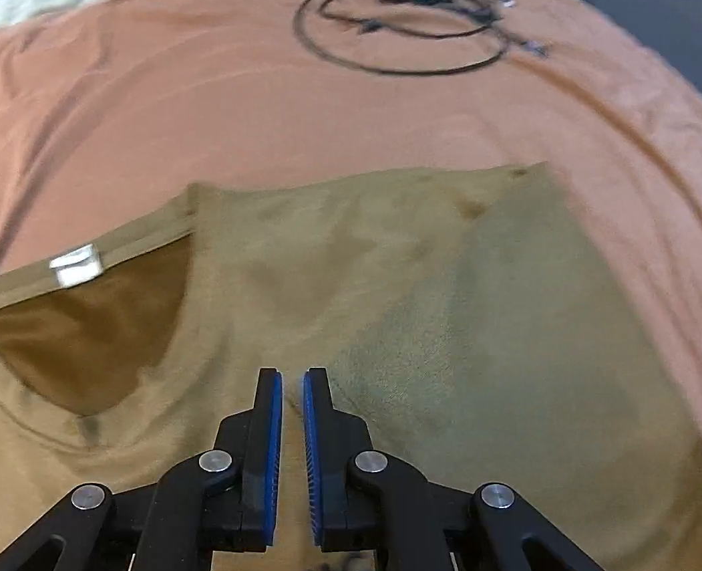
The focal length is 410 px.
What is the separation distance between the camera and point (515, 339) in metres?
0.181

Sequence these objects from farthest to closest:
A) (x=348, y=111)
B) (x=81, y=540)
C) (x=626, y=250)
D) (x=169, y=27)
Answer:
(x=169, y=27) → (x=348, y=111) → (x=626, y=250) → (x=81, y=540)

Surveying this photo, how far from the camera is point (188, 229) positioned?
20.3cm

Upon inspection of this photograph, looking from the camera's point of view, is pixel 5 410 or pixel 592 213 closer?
pixel 5 410

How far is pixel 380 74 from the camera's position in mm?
287

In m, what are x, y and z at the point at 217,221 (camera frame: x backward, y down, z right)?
(-0.202, -0.033, -0.068)

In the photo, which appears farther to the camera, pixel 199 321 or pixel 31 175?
pixel 31 175

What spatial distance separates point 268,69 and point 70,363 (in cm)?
25.0

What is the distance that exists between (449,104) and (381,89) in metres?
0.050

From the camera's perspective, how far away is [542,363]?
0.572 ft

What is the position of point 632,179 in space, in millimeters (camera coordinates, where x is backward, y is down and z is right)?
(-251, -76, 217)

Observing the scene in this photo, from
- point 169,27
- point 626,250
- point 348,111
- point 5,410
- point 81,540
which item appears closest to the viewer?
point 81,540

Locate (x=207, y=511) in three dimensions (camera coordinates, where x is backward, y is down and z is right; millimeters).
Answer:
(-65, 43, -25)

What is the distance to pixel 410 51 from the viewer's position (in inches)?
12.03

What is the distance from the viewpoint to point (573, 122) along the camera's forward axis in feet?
0.913

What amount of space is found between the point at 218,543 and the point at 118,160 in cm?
24.7

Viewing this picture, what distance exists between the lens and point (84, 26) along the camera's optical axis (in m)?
0.317

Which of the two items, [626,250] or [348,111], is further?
[348,111]

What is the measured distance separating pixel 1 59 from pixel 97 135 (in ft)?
0.872

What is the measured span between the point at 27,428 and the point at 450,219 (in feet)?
0.787

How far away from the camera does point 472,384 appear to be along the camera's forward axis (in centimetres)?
16.9

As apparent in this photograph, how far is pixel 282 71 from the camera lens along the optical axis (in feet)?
0.921
